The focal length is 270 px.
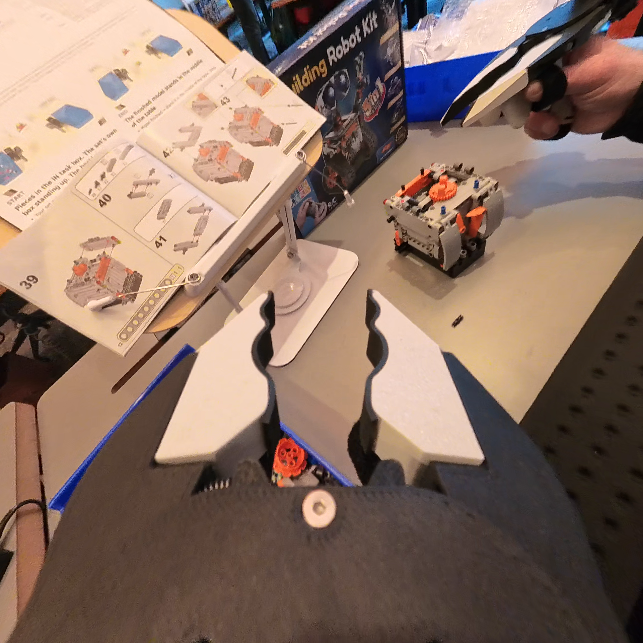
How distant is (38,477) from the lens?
44.3 cm

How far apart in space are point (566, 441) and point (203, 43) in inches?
21.71

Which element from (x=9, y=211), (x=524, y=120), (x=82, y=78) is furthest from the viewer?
(x=524, y=120)

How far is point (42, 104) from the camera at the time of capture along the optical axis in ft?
0.844

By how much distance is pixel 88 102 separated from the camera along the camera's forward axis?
0.882ft

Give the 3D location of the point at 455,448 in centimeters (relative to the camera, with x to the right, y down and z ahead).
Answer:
(3.1, 3.0, 6.3)

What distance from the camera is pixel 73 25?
0.919 ft

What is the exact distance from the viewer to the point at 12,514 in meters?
0.372

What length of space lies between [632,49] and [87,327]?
0.599 m

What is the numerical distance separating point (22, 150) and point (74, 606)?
14.69 inches

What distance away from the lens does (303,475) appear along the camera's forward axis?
28.8 centimetres

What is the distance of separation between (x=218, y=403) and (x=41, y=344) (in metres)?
2.820

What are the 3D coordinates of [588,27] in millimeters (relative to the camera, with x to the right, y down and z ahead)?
(251, -276, 254)

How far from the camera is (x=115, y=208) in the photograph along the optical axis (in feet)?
0.823

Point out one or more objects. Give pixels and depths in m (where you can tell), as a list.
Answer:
- white stand [313,278]: 0.454 m
- black perforated mat [591,400]: 0.233 m
- open instruction booklet [139,167]: 0.257 m
- blue bin [115,431]
- grey table [521,295]: 0.320 m

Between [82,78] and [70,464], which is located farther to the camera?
[70,464]

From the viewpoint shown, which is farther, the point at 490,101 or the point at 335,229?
the point at 335,229

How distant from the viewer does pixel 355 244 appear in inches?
18.22
